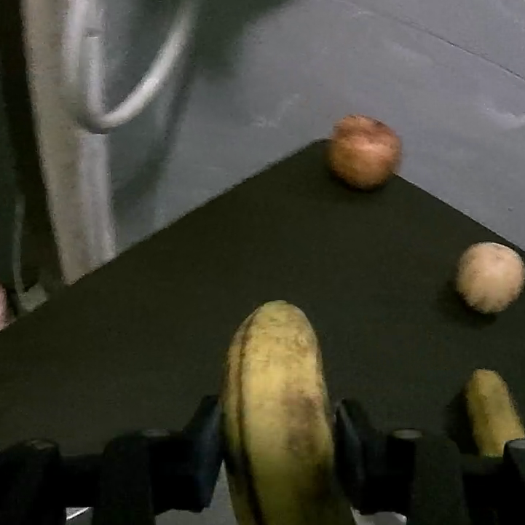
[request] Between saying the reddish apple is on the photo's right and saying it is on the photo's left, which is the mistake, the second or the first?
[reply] The second.
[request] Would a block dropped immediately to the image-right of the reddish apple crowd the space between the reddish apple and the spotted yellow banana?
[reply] No.
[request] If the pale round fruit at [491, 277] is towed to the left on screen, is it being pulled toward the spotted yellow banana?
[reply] Yes.
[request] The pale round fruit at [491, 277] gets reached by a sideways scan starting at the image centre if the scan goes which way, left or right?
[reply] Right.
